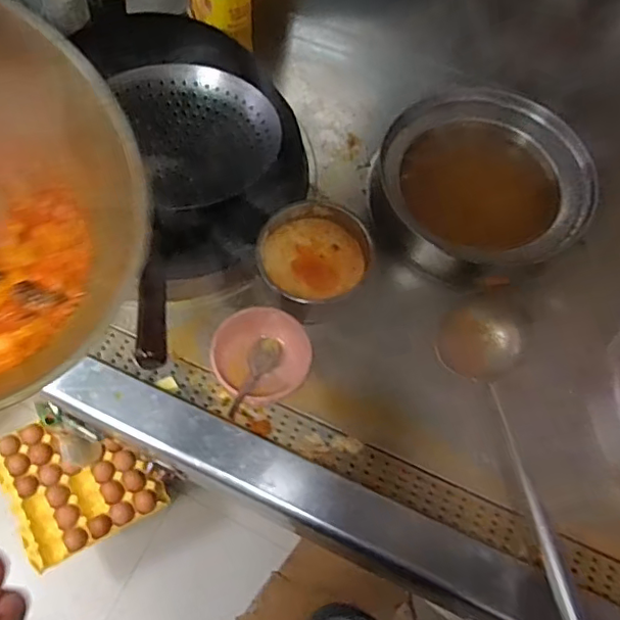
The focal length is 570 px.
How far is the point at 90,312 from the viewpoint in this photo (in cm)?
40.9

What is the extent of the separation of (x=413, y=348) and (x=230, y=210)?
1.080ft

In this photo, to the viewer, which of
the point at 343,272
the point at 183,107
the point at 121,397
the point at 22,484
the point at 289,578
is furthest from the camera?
the point at 289,578

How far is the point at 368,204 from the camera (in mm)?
922

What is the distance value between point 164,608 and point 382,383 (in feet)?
2.888

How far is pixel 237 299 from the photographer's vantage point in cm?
83.6

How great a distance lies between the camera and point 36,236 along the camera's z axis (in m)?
0.430

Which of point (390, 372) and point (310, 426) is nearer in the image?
point (310, 426)

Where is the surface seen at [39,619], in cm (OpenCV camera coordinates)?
(-60.5, 69.3, 118.2)

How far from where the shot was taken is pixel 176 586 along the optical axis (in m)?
1.331

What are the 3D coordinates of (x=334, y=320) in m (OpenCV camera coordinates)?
(0.034, 0.017, 0.886)

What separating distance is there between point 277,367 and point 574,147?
0.553m

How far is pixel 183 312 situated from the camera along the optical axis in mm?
812

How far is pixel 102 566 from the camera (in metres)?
1.280

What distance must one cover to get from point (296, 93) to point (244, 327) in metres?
0.457

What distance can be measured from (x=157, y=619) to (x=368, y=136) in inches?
45.97

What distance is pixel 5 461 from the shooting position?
1.120 metres

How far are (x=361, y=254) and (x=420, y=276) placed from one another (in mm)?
117

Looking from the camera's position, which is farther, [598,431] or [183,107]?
[183,107]

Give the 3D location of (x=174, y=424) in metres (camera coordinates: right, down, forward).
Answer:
(-0.173, 0.145, 0.707)

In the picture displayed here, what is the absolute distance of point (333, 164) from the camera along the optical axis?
93.9cm

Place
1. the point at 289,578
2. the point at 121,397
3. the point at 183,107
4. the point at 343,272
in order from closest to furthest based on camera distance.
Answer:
the point at 121,397 → the point at 343,272 → the point at 183,107 → the point at 289,578

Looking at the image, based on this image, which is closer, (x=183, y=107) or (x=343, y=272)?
(x=343, y=272)
